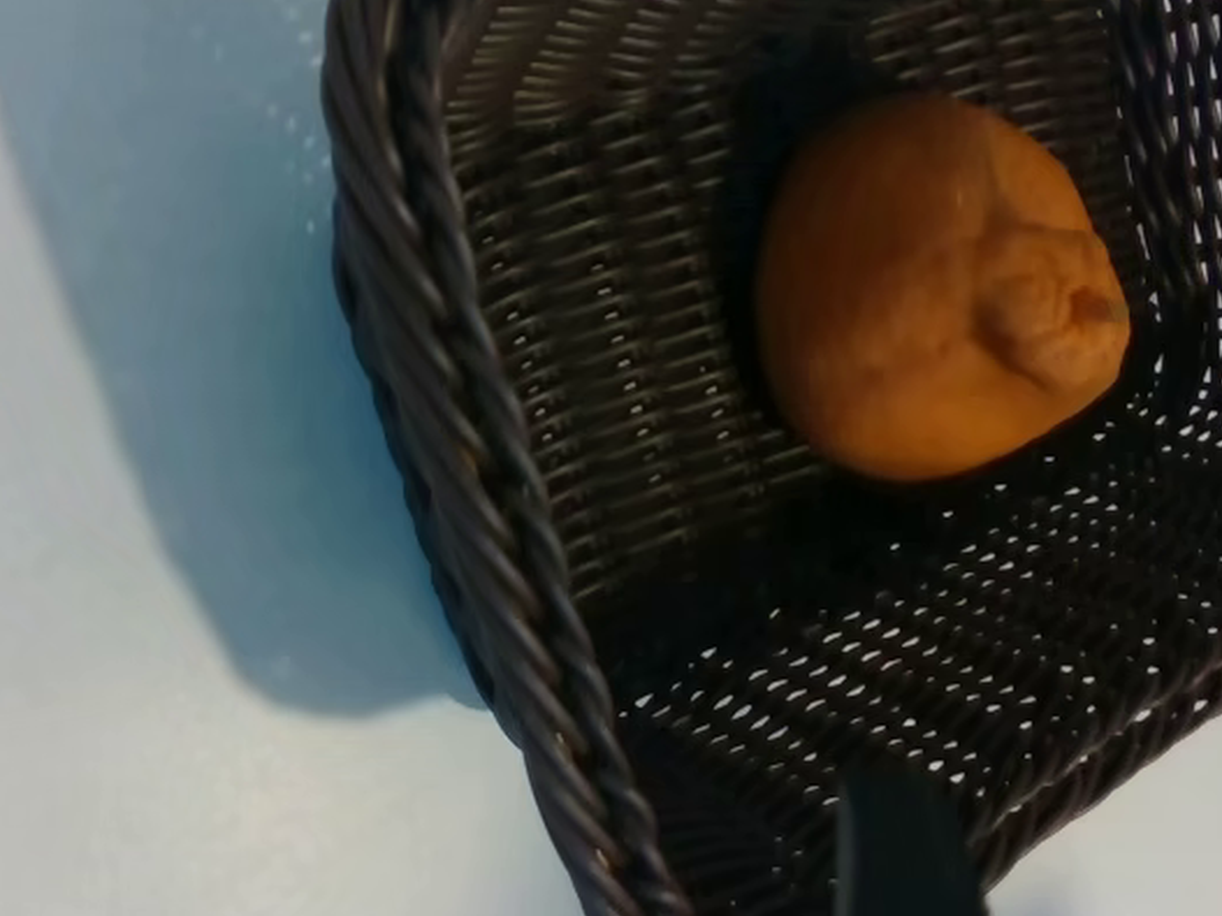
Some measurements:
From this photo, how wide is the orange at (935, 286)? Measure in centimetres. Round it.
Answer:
around 8 cm
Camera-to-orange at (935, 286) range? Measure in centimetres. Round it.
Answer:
around 25 cm
